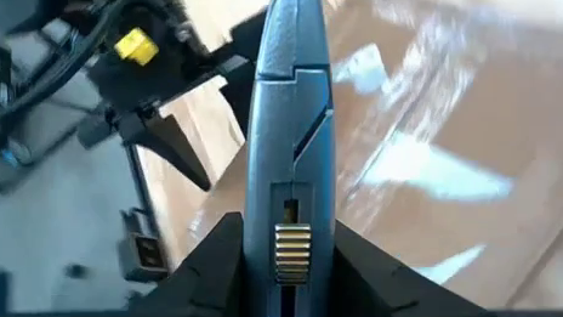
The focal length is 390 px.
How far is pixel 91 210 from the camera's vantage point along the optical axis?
177.4cm

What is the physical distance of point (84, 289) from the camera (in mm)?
1631

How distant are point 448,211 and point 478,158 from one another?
0.05 m

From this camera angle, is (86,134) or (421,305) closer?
(421,305)

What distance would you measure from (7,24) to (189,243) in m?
0.29

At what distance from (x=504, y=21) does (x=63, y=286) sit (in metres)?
1.93

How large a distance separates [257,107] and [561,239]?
0.31 m

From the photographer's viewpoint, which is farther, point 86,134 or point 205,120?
point 205,120

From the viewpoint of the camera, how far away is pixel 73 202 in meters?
1.85

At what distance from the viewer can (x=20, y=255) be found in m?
1.93

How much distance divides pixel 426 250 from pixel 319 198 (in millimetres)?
286

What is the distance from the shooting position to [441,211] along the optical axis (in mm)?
334

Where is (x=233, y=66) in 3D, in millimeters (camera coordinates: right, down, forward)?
(-35, -65, 280)

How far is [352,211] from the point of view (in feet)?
1.20

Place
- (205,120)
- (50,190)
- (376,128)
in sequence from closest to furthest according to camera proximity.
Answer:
1. (376,128)
2. (205,120)
3. (50,190)

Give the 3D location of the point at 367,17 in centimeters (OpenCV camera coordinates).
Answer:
(8.8, -14.7, 42.5)

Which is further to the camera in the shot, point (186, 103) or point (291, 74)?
point (186, 103)

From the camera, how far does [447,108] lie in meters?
0.36

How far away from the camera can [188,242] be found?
1.425ft

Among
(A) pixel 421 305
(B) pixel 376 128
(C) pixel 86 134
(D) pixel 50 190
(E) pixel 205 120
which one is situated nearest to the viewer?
(A) pixel 421 305

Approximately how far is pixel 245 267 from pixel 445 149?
308mm

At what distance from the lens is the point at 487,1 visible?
1.236 ft

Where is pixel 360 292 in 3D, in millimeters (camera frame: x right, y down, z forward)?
(14, 23, 70)
